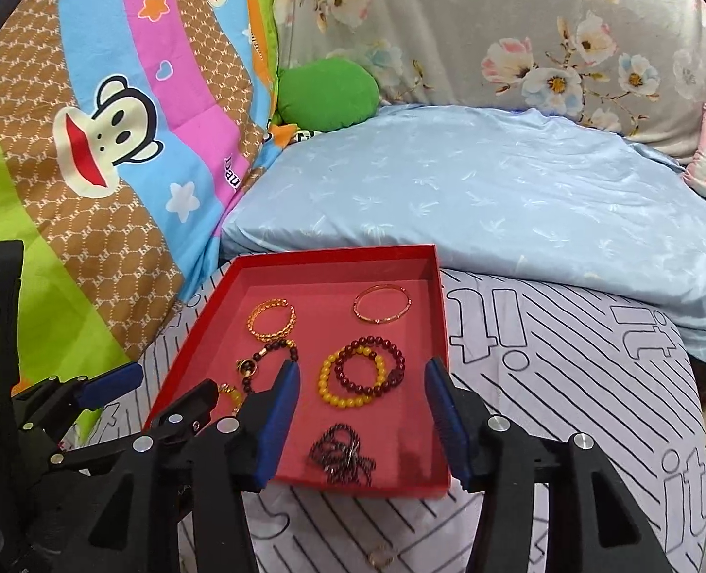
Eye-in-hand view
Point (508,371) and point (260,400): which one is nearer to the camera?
Point (260,400)
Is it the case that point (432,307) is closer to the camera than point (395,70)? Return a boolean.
True
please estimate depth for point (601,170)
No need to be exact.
47 cm
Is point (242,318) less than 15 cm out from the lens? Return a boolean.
False
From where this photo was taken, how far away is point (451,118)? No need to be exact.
78 cm
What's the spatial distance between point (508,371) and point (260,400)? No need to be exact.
22 cm
